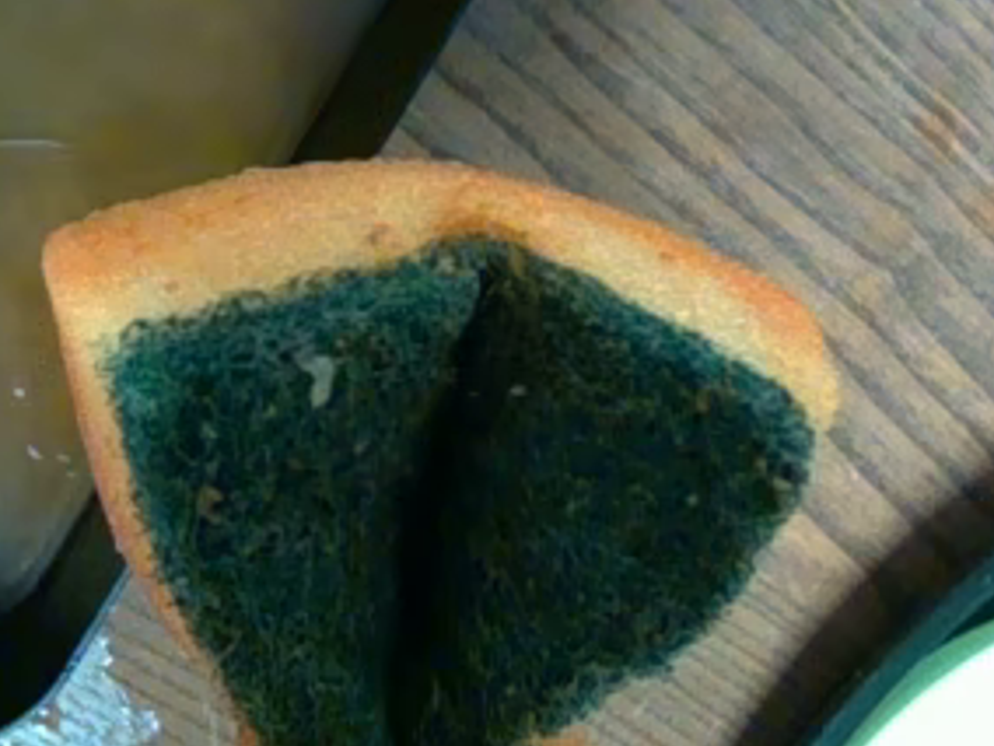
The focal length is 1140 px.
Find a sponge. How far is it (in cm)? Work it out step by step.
Position in the image: (456, 404)
Endpoints: (156, 587), (673, 238)
Size in pixels = √((673 − 156)² + (587 − 238)²) = 624 px
Actual size ≈ 4.1 cm
Distance from the camera = focal length × actual size ÷ size in pixels = 1140 × 4.1 ÷ 624 = 7.5 cm
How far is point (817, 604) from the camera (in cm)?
25.5
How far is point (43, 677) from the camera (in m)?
0.184
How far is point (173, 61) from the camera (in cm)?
20.4
